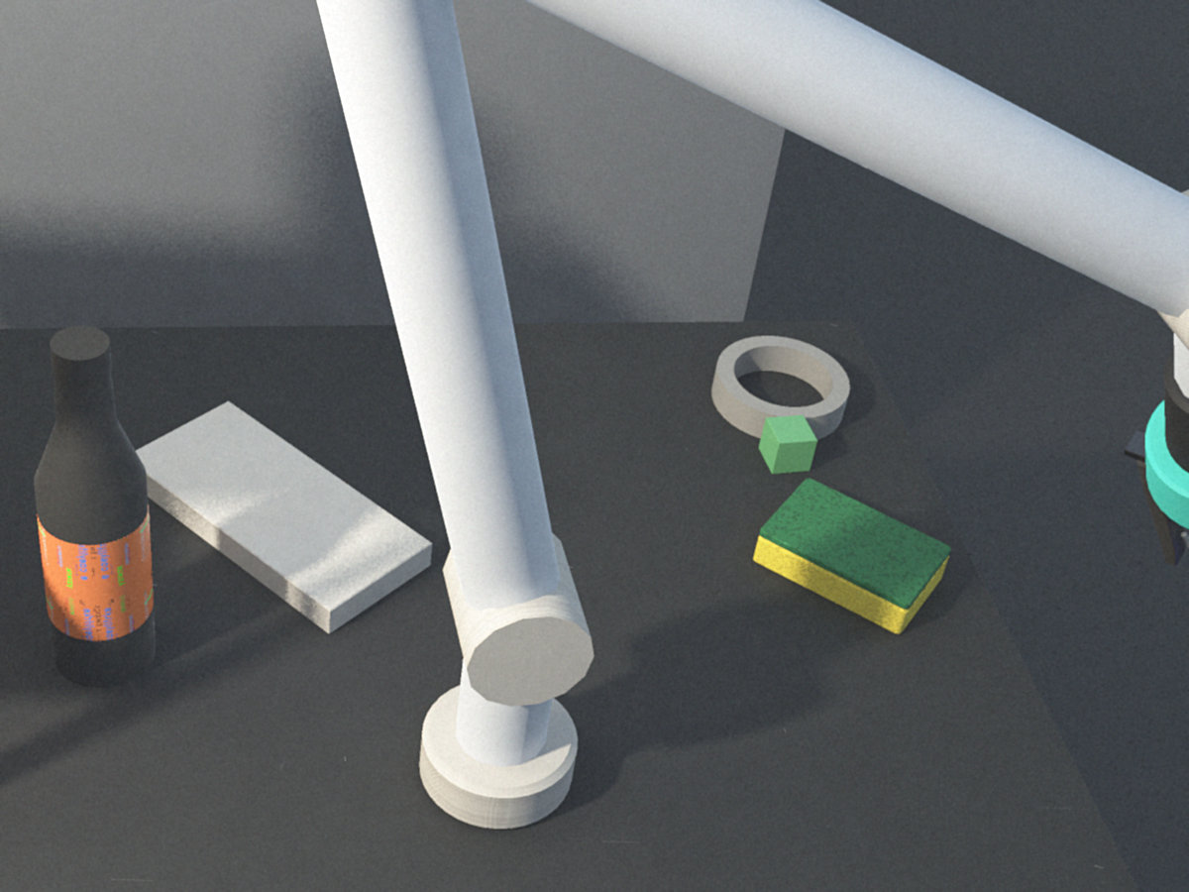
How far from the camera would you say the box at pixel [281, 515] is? about 112.7 centimeters
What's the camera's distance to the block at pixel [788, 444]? about 124.0 centimeters
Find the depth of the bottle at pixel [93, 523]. about 94.3 centimeters
